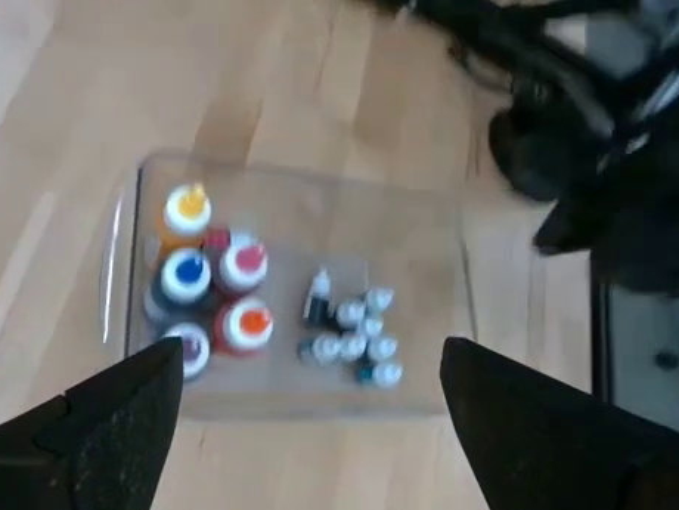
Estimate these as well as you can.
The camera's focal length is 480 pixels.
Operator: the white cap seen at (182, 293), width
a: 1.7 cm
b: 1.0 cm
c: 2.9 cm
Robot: c
